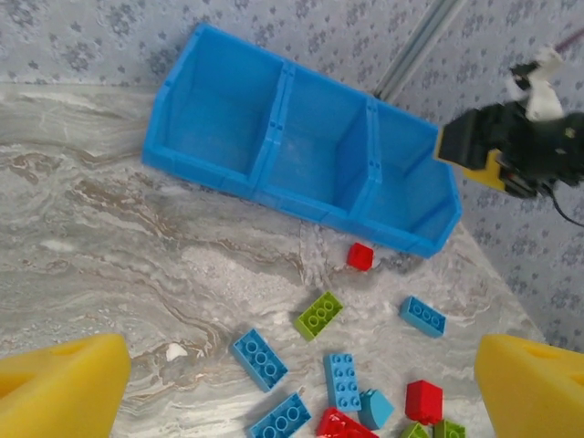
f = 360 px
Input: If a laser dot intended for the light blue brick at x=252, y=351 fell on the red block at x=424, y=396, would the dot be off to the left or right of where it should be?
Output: Right
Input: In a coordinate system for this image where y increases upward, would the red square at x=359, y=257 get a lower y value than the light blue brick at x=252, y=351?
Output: No
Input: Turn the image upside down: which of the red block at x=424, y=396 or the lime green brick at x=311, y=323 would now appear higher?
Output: The red block
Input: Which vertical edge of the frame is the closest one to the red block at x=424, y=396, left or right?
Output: Right
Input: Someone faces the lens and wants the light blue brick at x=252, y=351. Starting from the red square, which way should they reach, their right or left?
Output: Right
